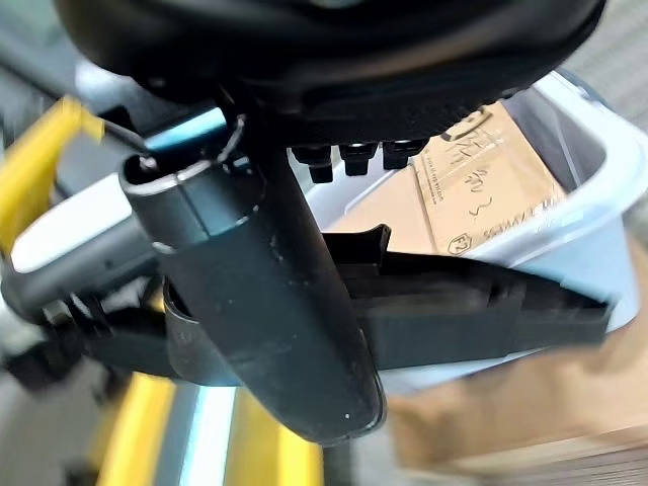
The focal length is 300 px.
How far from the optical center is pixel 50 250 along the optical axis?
0.16 m

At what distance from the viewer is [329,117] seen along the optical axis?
0.07 meters

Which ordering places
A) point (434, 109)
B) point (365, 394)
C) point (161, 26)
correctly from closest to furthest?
point (161, 26), point (434, 109), point (365, 394)

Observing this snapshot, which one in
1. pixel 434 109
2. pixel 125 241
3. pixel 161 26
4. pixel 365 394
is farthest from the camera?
pixel 125 241

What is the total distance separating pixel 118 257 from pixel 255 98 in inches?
5.31

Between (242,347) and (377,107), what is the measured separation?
6.5 centimetres

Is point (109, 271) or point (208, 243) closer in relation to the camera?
point (208, 243)

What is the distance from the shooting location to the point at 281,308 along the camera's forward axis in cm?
7.4

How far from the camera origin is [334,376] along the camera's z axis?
86 mm

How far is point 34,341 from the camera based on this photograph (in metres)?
0.19

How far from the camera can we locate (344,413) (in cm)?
9.4

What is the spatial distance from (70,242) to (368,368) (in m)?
0.16

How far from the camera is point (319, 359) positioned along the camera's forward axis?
0.08m

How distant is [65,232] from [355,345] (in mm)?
163

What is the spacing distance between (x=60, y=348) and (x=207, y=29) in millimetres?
231

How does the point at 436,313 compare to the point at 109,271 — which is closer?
the point at 436,313

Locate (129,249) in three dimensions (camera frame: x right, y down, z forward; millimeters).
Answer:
(-98, -1, 154)

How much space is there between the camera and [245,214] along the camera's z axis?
62 millimetres

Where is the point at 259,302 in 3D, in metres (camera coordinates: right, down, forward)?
(-0.015, 0.012, 0.072)

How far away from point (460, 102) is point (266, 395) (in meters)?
0.09

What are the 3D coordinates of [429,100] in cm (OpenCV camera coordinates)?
(2.3, -3.3, 6.7)

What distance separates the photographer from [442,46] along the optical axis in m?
0.06

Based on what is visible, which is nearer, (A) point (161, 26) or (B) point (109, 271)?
(A) point (161, 26)
